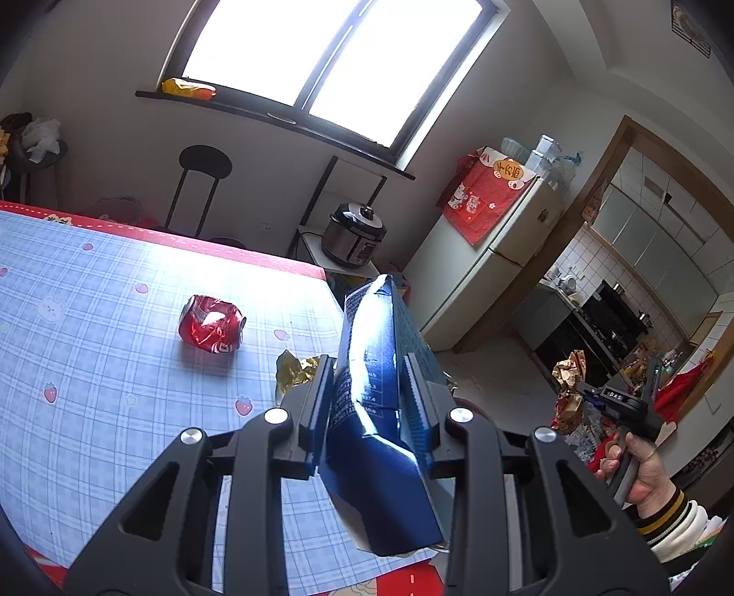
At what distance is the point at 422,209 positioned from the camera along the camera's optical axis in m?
1.815

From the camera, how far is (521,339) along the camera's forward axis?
303.5 cm

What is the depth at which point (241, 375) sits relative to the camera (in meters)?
0.372

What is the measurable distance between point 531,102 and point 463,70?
691 mm

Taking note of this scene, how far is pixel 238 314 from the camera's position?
0.390 m

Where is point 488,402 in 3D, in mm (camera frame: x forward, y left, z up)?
(1863, -898, -804)

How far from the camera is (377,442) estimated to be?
83 millimetres

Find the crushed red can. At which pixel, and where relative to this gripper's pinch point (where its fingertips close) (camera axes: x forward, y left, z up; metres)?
(210, 324), offset (0.230, 0.226, -0.009)

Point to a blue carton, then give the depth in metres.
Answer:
[372,367], 0.106 metres

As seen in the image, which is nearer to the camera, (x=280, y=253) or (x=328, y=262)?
(x=328, y=262)

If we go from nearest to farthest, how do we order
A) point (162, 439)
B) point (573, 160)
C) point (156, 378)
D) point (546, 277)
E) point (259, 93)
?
point (162, 439) < point (156, 378) < point (259, 93) < point (573, 160) < point (546, 277)

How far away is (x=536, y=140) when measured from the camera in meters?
1.610

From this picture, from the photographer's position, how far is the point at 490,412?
1778mm

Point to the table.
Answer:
(92,367)

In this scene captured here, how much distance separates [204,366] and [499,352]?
275.1cm

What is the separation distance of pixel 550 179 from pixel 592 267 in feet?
7.630

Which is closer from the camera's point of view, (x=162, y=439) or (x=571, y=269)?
(x=162, y=439)

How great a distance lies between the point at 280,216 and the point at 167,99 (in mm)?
878

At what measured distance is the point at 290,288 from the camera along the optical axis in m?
0.576

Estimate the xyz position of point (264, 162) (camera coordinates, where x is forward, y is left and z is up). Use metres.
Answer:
(1.177, 0.491, 0.629)
